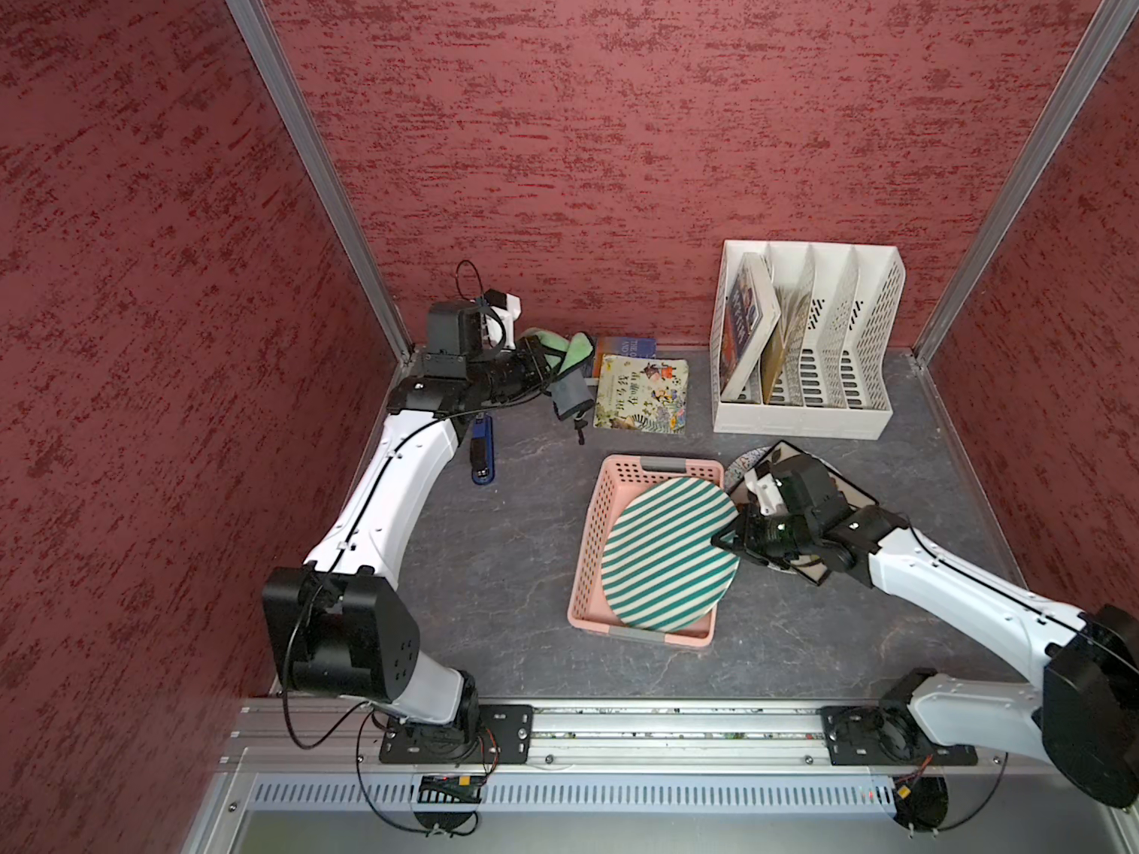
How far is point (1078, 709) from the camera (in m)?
0.41
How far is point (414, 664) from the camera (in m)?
0.49
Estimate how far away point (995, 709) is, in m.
0.53
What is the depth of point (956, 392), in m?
1.17
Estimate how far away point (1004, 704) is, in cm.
52.9
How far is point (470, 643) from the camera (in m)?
0.83
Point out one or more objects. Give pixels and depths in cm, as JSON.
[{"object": "white file organiser", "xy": [804, 339], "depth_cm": 104.7}, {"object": "white spined book", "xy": [754, 314], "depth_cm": 95.1}, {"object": "floral cover book", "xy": [634, 393], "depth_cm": 113.0}, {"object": "yellow cover comic book", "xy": [785, 343], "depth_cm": 92.1}]
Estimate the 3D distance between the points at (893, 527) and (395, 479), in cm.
51.7
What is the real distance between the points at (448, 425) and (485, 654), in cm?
45.2
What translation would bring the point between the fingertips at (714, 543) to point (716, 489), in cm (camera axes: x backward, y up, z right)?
-4.8, 7.3, 1.0
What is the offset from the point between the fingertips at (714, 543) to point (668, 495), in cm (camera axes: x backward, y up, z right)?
-10.0, 5.4, -6.4
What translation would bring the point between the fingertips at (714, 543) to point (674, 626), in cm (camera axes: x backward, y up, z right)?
5.2, -10.5, -6.5
